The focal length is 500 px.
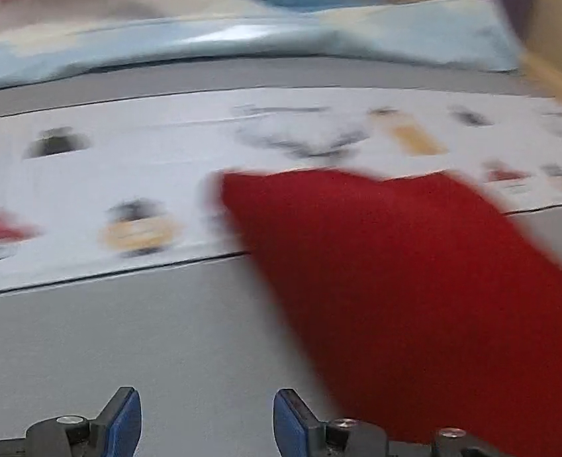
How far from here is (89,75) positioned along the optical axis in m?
0.66

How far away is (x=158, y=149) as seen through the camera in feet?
1.72

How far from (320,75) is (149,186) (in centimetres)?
39.9

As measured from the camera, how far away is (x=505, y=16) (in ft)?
4.28

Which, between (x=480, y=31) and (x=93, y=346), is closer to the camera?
(x=93, y=346)

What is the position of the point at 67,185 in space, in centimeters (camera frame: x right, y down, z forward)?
(-20.8, -4.5, 45.2)

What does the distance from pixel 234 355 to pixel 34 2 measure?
0.72 meters

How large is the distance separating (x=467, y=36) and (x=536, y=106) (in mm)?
226

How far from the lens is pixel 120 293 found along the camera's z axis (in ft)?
1.18

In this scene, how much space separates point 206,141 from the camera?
1.799ft

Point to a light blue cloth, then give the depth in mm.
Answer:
[157,42], 730 mm

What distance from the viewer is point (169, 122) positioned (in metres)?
0.57

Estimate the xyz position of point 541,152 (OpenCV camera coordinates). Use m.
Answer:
(0.418, -0.128, 0.702)

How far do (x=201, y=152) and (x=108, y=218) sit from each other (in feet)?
0.48

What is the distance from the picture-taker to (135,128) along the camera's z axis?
554 millimetres

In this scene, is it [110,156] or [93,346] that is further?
[110,156]

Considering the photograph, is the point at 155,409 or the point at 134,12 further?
the point at 134,12

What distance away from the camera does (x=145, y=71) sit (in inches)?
26.99
